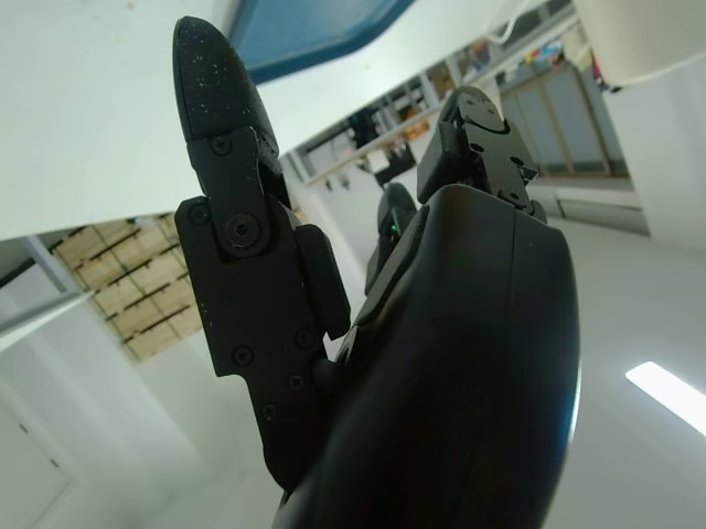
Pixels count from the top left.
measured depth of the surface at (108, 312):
2.9 m.
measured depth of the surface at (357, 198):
3.7 m.
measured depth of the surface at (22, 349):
2.6 m.
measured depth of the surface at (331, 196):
3.6 m.
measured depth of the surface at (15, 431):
2.6 m.
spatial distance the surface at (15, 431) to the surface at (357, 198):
3.6 m.
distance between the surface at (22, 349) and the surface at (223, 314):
3.7 m.
